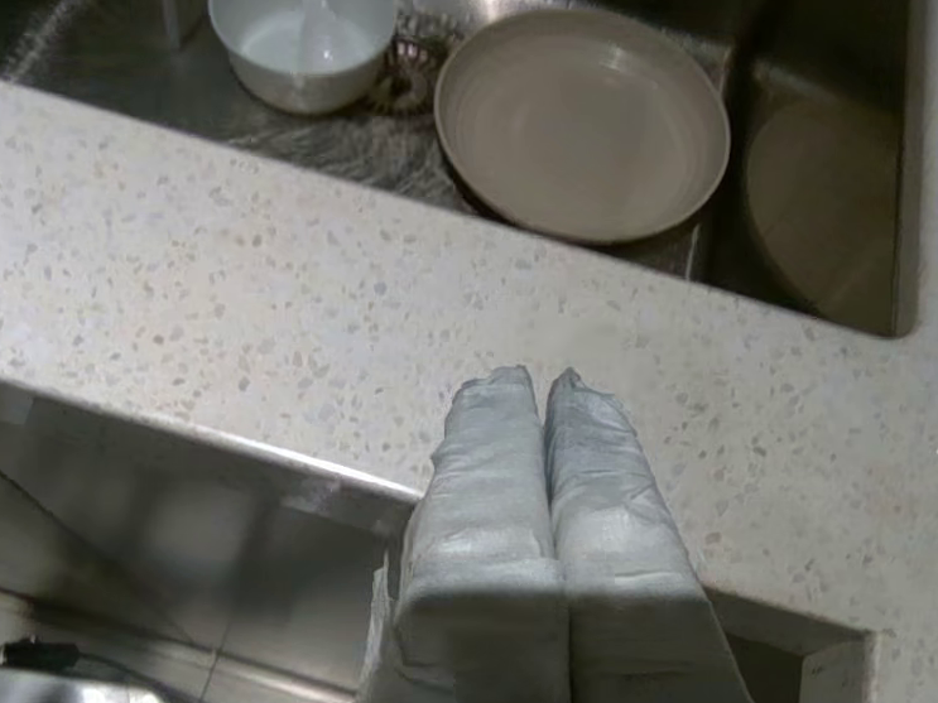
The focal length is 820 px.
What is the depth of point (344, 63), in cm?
53.7
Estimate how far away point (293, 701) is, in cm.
101.4
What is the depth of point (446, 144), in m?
0.520
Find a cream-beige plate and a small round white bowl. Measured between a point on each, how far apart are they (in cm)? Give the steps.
Cream-beige plate: at (580, 106), depth ≈ 57.4 cm
Small round white bowl: at (309, 94), depth ≈ 53.5 cm
Offset across the image ≈ 18.4 cm
Depth offset = 57.4 - 53.5 = 3.9 cm
Total distance = √(offset across the image² + depth offset²) = √(18.4² + 3.9²) = 18.8 cm
